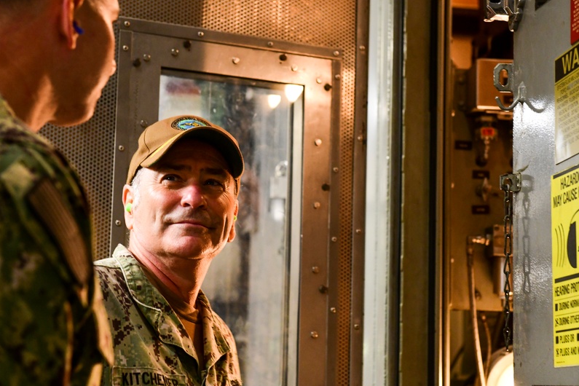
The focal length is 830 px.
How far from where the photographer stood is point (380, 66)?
2480mm

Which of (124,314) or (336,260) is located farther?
(336,260)

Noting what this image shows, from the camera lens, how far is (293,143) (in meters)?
3.04

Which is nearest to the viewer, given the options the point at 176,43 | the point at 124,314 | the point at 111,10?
the point at 111,10

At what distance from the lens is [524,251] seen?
6.83 feet

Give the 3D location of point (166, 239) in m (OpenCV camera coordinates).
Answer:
(-0.36, 0.13, 2.43)

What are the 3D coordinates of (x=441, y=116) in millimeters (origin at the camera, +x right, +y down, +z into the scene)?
(427, -213, 2317)

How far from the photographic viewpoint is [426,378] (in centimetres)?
224

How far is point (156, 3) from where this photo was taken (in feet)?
9.55

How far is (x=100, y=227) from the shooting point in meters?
2.77

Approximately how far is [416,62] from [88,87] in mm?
1330

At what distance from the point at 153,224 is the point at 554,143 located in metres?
1.17

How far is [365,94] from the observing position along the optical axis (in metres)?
3.09

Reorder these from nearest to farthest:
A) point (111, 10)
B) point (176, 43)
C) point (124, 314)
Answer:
point (111, 10), point (124, 314), point (176, 43)

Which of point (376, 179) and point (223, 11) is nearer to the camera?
point (376, 179)

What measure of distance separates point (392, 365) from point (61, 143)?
1.31 m

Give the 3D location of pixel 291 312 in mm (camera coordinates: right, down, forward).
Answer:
(8, 421, 2951)

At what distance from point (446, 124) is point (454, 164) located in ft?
4.54

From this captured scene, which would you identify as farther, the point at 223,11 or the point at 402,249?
the point at 223,11

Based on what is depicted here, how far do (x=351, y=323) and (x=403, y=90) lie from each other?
3.19 feet

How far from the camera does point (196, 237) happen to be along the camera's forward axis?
7.97ft

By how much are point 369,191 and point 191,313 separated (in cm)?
64

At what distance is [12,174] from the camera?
3.06 feet
